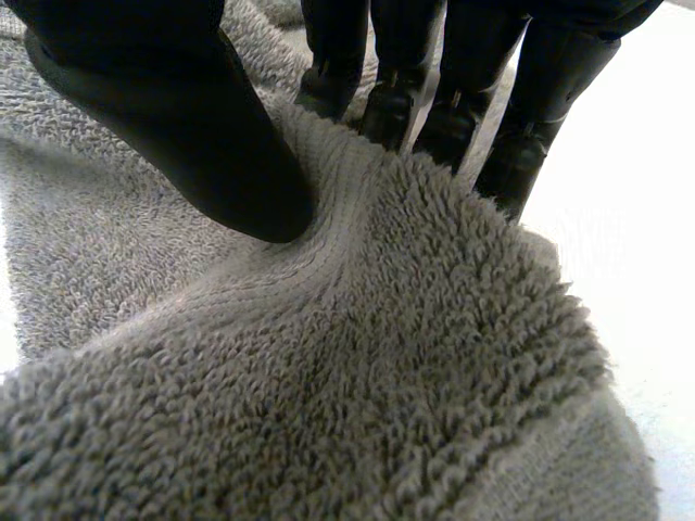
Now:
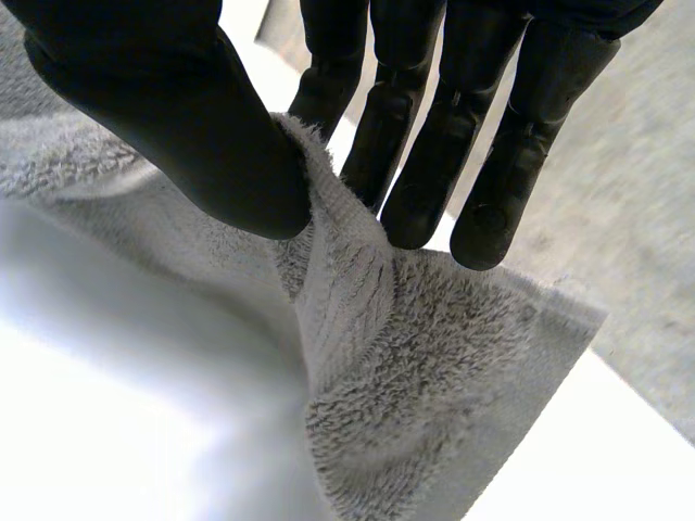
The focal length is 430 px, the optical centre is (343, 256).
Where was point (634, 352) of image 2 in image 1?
out of view
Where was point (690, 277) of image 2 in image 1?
out of view
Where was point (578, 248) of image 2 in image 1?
out of view
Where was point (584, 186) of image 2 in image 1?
out of view
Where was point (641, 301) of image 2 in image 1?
out of view
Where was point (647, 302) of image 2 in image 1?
out of view
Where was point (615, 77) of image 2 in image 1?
out of view
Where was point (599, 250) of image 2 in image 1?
out of view
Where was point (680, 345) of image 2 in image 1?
out of view
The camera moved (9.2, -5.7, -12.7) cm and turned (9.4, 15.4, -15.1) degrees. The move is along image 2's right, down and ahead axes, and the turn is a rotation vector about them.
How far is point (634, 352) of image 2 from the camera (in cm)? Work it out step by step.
Match in image 1: out of view, so can't triangulate
Depth by eye ≈ 62.1 cm
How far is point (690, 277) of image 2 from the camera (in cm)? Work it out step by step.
Match in image 1: out of view, so can't triangulate
Depth by eye ≈ 56.6 cm
